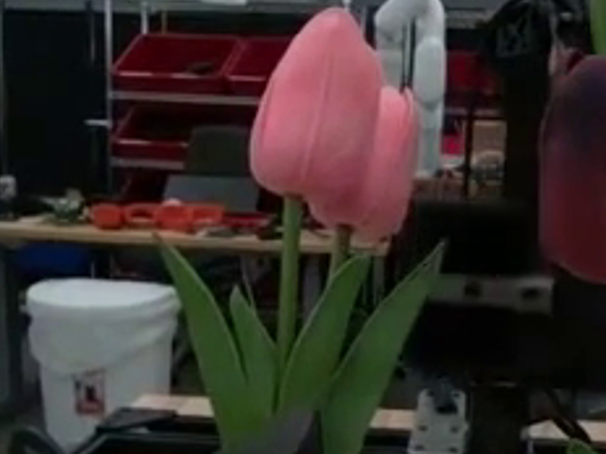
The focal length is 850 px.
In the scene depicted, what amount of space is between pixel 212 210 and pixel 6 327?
99.5 cm

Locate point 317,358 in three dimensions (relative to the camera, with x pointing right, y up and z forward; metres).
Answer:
(0.004, -0.035, 0.226)

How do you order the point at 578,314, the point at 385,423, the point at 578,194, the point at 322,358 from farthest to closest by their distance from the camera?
the point at 385,423 → the point at 578,314 → the point at 322,358 → the point at 578,194

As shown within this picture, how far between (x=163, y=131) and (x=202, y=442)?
333.4 cm

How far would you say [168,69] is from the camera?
4091 millimetres

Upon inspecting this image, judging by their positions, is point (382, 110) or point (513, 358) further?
point (513, 358)

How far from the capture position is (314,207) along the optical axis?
233 millimetres

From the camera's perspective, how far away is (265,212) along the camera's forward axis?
3.25m

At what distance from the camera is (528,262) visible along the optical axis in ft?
0.89

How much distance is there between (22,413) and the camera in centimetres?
326.4

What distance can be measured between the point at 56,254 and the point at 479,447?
8.922 ft

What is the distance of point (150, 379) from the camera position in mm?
2657

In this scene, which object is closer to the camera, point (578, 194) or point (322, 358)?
point (578, 194)

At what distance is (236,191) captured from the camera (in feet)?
10.82

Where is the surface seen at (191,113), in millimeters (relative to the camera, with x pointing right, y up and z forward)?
(-484, 505, 4003)

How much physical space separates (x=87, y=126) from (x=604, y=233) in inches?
170.36

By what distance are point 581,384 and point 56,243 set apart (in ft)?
9.94

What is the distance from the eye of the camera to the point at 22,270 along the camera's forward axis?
3.41 metres

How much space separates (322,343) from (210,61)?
395.4cm

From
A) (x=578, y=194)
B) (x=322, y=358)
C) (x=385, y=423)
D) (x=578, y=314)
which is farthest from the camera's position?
(x=385, y=423)

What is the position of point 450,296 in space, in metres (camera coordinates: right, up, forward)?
(0.050, -0.023, 0.281)

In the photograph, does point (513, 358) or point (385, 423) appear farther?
point (385, 423)

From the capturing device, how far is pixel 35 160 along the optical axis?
431.5 cm
